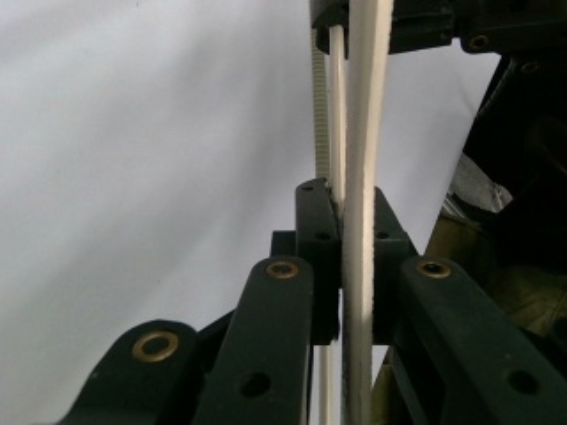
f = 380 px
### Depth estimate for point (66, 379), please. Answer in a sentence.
The z-distance from the camera to point (66, 379) is 14.1 centimeters.

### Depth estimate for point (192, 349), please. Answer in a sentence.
The z-distance from the camera to point (192, 349) is 6.1 centimeters.

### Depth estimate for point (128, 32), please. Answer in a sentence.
The z-distance from the camera to point (128, 32) is 20.3 centimeters.

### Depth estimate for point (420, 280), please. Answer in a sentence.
The z-distance from the camera to point (420, 280) is 7.2 centimeters.

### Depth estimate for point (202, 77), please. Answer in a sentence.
The z-distance from the camera to point (202, 77) is 21.7 centimeters.

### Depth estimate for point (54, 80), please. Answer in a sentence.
The z-distance from the camera to point (54, 80) is 17.6 centimeters.

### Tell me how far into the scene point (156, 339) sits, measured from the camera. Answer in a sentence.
Looking through the camera, point (156, 339) is about 6.4 centimeters away.

